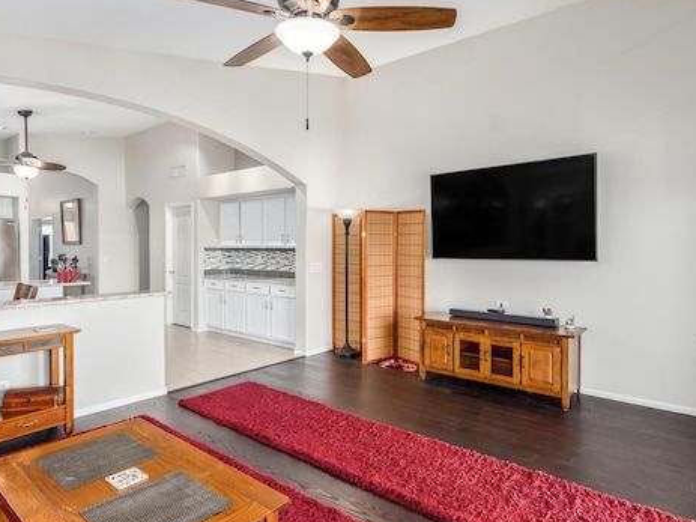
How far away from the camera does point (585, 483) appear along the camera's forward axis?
2.81m

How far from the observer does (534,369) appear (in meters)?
4.18

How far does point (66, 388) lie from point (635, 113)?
498 centimetres

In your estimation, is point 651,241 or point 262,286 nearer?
point 651,241

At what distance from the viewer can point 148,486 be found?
1872 millimetres

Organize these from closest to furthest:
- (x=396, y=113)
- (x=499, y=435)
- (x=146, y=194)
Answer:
(x=499, y=435)
(x=396, y=113)
(x=146, y=194)

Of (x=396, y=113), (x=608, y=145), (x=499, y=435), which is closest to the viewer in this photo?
(x=499, y=435)

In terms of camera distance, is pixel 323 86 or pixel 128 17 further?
pixel 323 86

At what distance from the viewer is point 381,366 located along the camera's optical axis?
5456 millimetres

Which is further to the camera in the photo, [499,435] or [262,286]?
[262,286]

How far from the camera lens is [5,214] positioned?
7649 millimetres

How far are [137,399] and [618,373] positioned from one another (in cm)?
422

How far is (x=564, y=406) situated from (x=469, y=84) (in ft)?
10.8

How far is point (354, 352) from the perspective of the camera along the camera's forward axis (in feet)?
19.3

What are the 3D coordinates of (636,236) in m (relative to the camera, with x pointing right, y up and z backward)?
(2.43, 0.20, -4.07)

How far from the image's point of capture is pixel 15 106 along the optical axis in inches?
233

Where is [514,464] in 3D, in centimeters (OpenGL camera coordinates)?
(105, -128, -305)

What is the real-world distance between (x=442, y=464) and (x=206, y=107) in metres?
3.88

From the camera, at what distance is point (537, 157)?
4.61 m

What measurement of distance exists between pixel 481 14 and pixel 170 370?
4717mm

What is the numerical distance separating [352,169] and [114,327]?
3.38 metres

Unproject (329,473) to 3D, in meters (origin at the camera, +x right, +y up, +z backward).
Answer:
(-0.11, -1.29, -2.94)

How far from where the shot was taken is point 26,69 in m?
3.63
